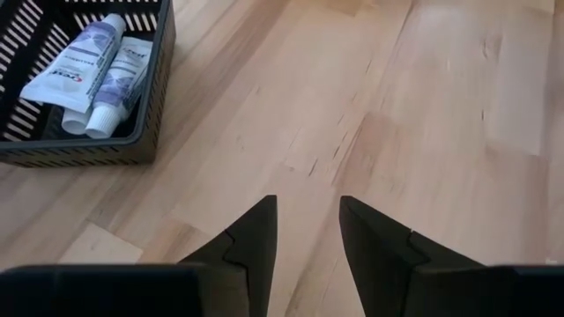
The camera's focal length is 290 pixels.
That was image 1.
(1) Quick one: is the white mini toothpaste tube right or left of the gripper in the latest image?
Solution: left
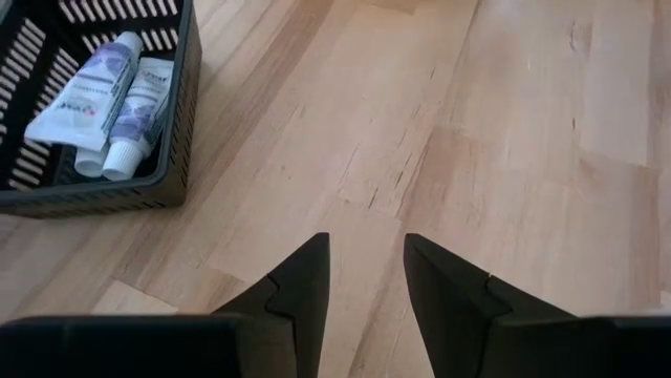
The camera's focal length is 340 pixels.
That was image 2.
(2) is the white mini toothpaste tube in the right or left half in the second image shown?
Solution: left
